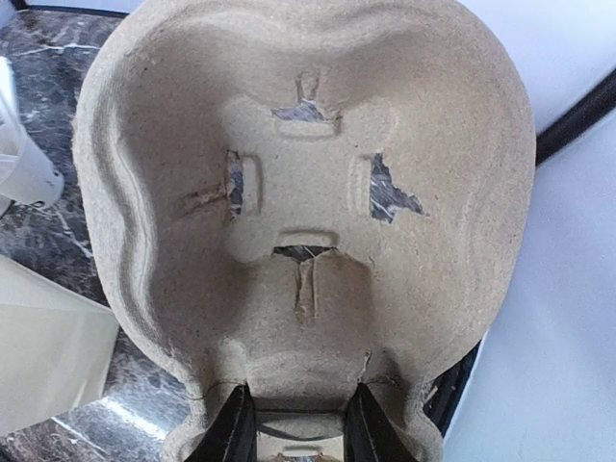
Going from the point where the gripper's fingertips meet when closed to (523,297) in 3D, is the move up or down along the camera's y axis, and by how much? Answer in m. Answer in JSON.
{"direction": "down", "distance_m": 0.031}

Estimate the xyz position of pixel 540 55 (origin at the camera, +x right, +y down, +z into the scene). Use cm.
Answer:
(28.9, -21.1, 28.2)

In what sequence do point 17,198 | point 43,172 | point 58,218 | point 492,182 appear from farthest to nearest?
point 58,218
point 43,172
point 17,198
point 492,182

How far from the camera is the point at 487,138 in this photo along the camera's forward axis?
0.064 meters

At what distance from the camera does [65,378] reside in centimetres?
23.1

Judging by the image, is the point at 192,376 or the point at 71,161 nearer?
the point at 192,376

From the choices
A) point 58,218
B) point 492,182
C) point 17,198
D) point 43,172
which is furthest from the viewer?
point 58,218

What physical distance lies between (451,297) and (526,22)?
1.243 ft

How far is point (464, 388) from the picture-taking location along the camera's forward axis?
369mm

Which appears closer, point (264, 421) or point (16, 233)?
point (264, 421)

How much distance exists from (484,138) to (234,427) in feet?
0.292

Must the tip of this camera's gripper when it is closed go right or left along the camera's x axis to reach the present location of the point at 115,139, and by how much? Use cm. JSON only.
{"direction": "left", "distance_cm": 3.9}

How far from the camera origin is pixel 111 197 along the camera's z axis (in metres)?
0.063

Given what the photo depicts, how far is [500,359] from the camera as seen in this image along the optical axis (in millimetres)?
335

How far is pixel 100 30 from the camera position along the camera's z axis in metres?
0.456

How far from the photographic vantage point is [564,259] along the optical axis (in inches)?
11.45

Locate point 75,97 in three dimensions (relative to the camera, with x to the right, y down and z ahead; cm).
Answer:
(-35.5, -21.3, 41.1)

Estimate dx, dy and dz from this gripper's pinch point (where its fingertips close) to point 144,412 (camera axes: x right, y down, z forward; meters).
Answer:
(-0.173, 0.150, 0.209)

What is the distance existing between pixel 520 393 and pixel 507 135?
1.134 ft

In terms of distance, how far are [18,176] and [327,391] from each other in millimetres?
393

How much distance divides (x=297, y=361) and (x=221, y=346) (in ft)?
0.067

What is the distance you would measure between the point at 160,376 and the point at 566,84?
23.65 inches

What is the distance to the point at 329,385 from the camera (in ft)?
0.251

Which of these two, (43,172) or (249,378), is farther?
(43,172)

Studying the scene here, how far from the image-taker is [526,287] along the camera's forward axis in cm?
34.6

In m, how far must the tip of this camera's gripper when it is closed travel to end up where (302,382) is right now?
0.022

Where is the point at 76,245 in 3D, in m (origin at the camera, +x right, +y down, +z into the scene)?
(-0.280, 0.018, 0.350)
